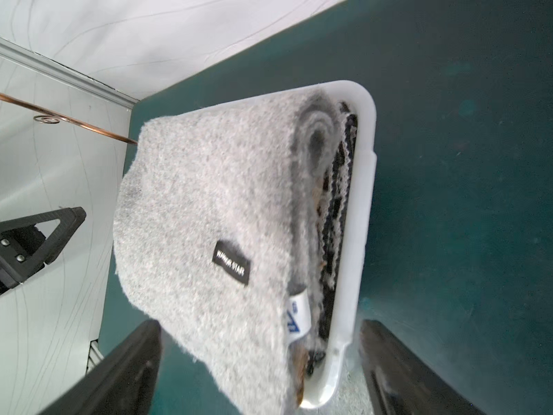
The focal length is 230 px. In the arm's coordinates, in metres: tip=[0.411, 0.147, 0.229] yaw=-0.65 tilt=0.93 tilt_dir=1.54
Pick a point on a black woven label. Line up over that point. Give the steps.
Black woven label: pixel (233, 263)
Where the gripper would land: (344, 307)
Offset right in the image ≈ -0.057 m
Offset up in the image ≈ 0.030 m
Image right, in the arm's axes = (cos(yaw), sin(yaw)) = (cos(-0.65), sin(-0.65)) = (0.796, -0.605)
Image up, in the arm's axes = (-sin(yaw), cos(yaw)) = (0.605, 0.796)
Move = offset right × image right + offset up × image up = -0.057 × (0.796, -0.605) + 0.030 × (0.605, 0.796) = (-0.027, 0.058) m
New position = tip + move = (0.411, 0.147) + (-0.027, 0.058) = (0.384, 0.205) m
Distance to move = √((-0.027)² + 0.058²) = 0.064 m
Lined up already (within 0.02 m)? 0.064 ≥ 0.02, so no
